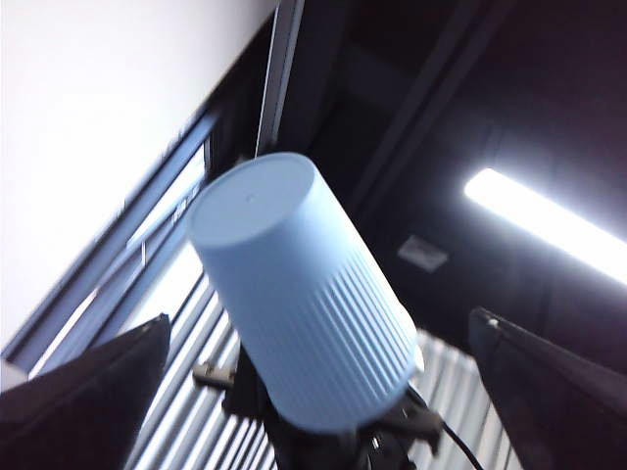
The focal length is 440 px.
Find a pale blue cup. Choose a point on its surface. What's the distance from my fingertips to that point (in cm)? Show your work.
Where the fingertips would meet: at (320, 325), depth ≈ 13.3 cm
Pale blue cup: at (323, 325), depth ≈ 19.5 cm
Forward = object depth − fingertip depth = 19.5 − 13.3 = 6.2 cm
Right of the fingertips ≈ 0.1 cm
Down from the fingertips ≈ 1.3 cm
Distance = √(forward² + right² + down²) = √(6.2² + 0.1² + 1.3²) = 6.3 cm
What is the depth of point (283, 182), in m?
0.207
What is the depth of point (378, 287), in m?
0.209
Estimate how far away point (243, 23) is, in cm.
145.4
